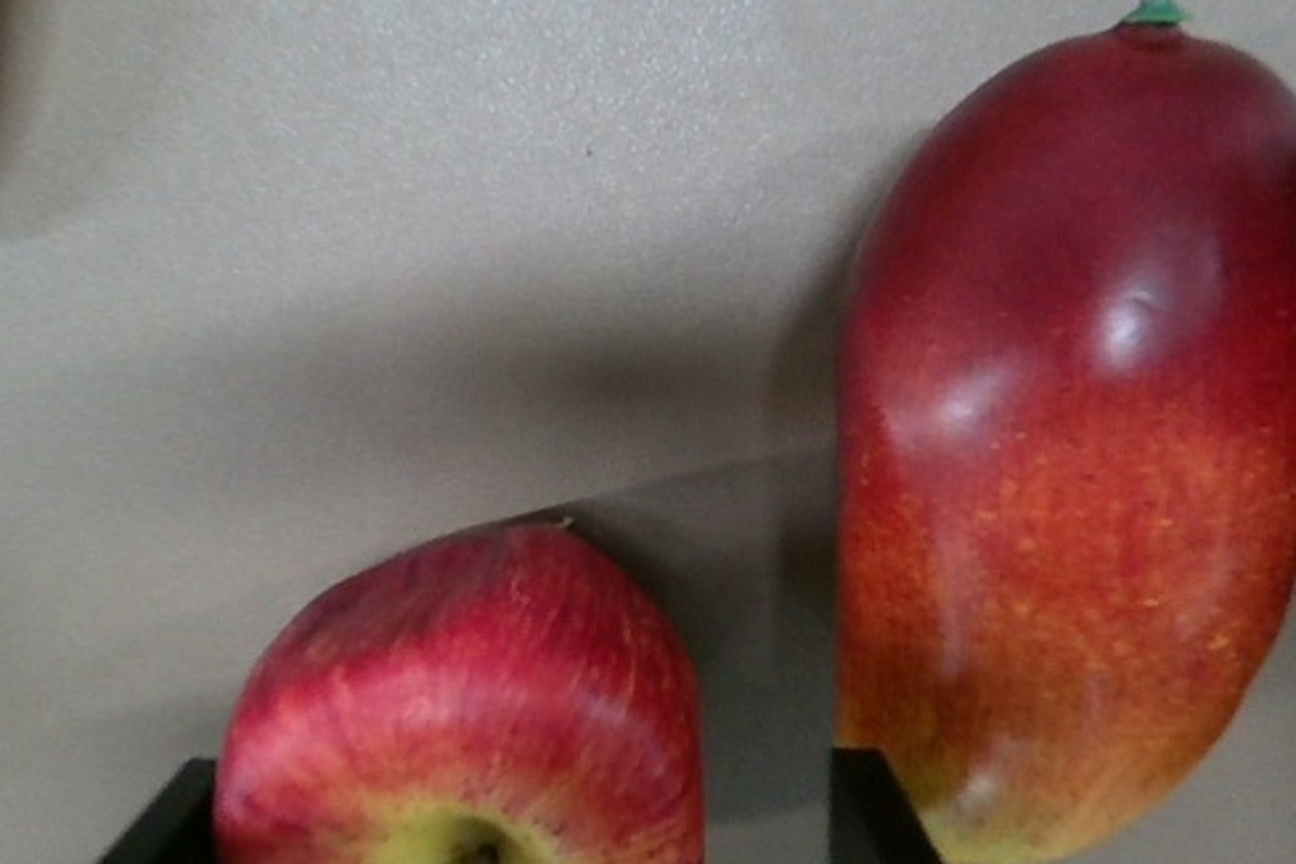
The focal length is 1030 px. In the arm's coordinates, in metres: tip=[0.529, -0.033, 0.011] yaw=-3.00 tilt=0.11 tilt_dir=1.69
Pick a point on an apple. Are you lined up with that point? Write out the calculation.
Apple: pixel (459, 791)
Spot straight below the gripper: (540, 778)
Offset right in the image ≈ -0.006 m
Offset up in the image ≈ 0.024 m
Image right, in the arm's axes = (cos(yaw), sin(yaw)) = (cos(-3.00), sin(-3.00)) = (-0.990, -0.141)
Image up, in the arm's axes = (-sin(yaw), cos(yaw)) = (0.141, -0.990)
Move = offset right × image right + offset up × image up = -0.006 × (-0.990, -0.141) + 0.024 × (0.141, -0.990) = (0.009, -0.023) m
Target = tip + move = (0.529, -0.033) + (0.009, -0.023) = (0.538, -0.056) m
Distance to move = √(0.009² + (-0.023)²) = 0.025 m
Lined up (within 0.02 m)? 0.025 ≥ 0.02, so no
